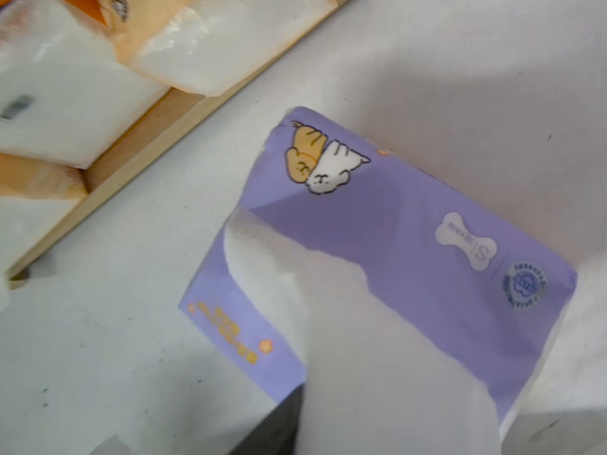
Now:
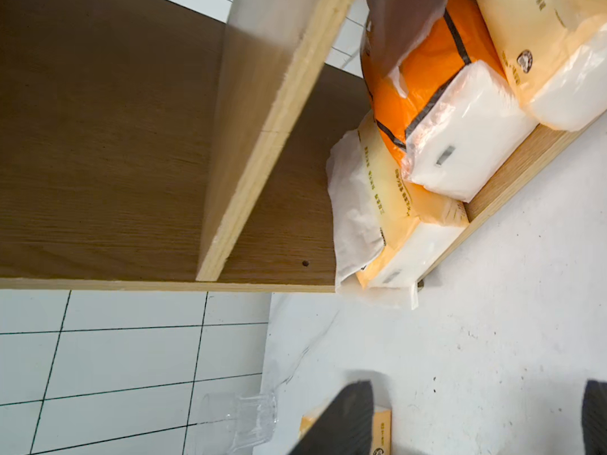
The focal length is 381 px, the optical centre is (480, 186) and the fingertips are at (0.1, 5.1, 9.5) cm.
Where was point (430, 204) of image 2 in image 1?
[5, 171]
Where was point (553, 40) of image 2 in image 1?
out of view
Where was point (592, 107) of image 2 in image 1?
[224, 74]
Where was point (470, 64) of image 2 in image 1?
out of view
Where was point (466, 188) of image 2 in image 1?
[75, 151]
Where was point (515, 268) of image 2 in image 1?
[157, 244]
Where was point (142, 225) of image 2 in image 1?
out of view
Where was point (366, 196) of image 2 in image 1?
out of view
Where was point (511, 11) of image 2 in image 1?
out of view
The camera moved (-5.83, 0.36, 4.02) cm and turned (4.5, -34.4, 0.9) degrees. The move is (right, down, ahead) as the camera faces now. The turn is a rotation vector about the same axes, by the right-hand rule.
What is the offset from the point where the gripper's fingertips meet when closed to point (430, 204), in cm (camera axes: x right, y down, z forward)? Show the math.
In image 1: (5, 171)
Lens distortion: small
Corrected for the turn = (5, 171) rotated by (-4.5, 34.4, -0.9) degrees = (364, 205)
Disparity in x = 364 − 430 = -66 px
Pixels from centre = 364 − 480 = -116 px
Depth = (focal length × move right − pixels from centre × move ahead) ÷ disparity = (381 × (-5.83) − (-116) × 4.02) ÷ (-66) = (-2221.23 − (-466.32)) ÷ (-66) = -1754.91 ÷ (-66) = 26.6 cm
Right of the camera = (x − centre x) × depth ÷ focal length = (430 − 480) × 26.6 ÷ 381 = -3.5 cm
Down from the camera = (y − centre y) × depth ÷ focal length = (204 − 186) × 26.6 ÷ 381 = 1.3 cm
Offset = (right, down, depth) − fingertips = (-3.5, 1.3, 26.6) − (0.1, 5.1, 9.5) = (-3.6, -3.8, 17.1) cm
Would closing now pinch that exact spot? no
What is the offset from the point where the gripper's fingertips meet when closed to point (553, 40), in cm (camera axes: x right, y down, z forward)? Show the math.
In image 1: out of view, so can't triangulate
Depth by eye ≈ 17.9 cm
Right of the camera ≈ 3.4 cm
Down from the camera ≈ -6.4 cm
Offset = (right, down, depth) − fingertips = (3.4, -6.4, 17.9) − (0.1, 5.1, 9.5) = (3.3, -11.5, 8.4) cm
Would closing now pinch that exact spot? no
